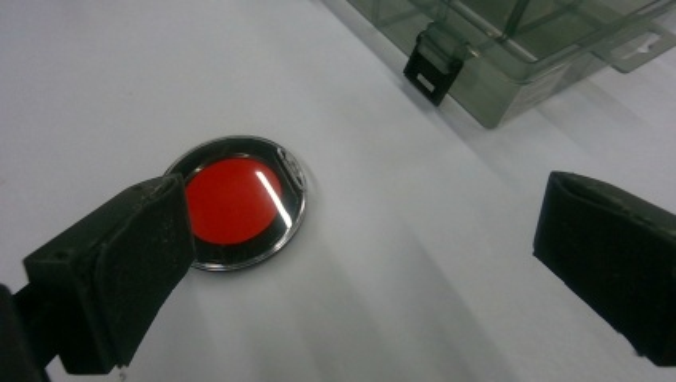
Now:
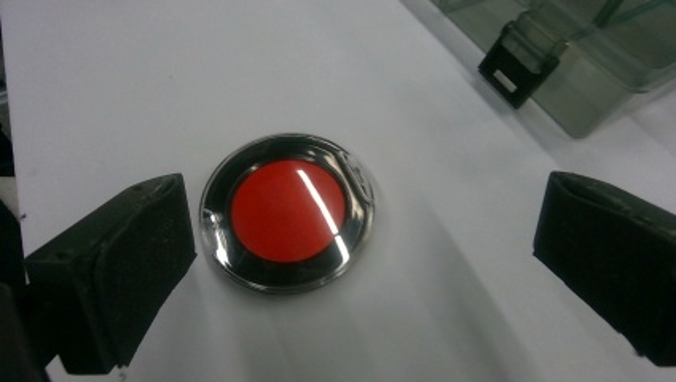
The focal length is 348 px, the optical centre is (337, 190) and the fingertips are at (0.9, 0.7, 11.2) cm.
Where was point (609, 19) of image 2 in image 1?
[518, 26]
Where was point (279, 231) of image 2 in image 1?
[225, 218]
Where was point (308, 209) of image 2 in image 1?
[251, 199]
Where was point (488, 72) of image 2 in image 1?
[412, 76]
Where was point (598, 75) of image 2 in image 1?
[494, 72]
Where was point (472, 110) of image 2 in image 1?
[399, 109]
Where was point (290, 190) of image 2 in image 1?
[235, 183]
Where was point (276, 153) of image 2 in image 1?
[221, 153]
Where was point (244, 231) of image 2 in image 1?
[194, 221]
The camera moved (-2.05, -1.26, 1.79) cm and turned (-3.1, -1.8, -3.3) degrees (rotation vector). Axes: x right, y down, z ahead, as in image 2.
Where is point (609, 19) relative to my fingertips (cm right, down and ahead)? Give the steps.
In image 1: (518, 26)
Lens distortion: small
Without the rotation = (518, 26) rotated by (3.1, 1.8, 3.3) degrees = (547, 11)
Parallax in x = 547 - 609 = -62 px
Pixels from centre = 547 - 337 = 210 px
Depth = (focal length * move right - pixels from centre * move ahead) / parallax = (348 * (-2.05) - 210 * 1.79) / (-62) = (-713.4 - 375.9) / (-62) = -1089.3 / (-62) = 17.6 cm
Right of the camera ≈ 13.9 cm
Down from the camera ≈ -8.8 cm
From the fingertips = (right, down, depth) - fingertips = (13.9, -8.8, 17.6) - (0.9, 0.7, 11.2) = (13.0, -9.5, 6.4) cm
Between the fingers? no
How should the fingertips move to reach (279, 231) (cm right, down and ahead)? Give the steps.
In image 1: (225, 218)
Lens distortion: small
Without the rotation = (225, 218) rotated by (3.1, 1.8, 3.3) degrees = (236, 193)
Parallax in x = 236 - 279 = -43 px
Pixels from centre = 236 - 337 = -101 px
Depth = (focal length * move right - pixels from centre * move ahead) / parallax = (348 * (-2.05) - (-101) * 1.79) / (-43) = (-713.4 - (-180.79)) / (-43) = -532.61 / (-43) = 12.4 cm
Right of the camera = (x - centre x) * depth / focal length = (279 - 337) * 12.4 / 348 = -2.1 cm
Down from the camera = (y - centre y) * depth / focal length = (231 - 190) * 12.4 / 348 = 1.5 cm
From the fingertips = (right, down, depth) - fingertips = (-2.1, 1.5, 12.4) - (0.9, 0.7, 11.2) = (-3.0, 0.8, 1.2) cm
Between the fingers? maybe
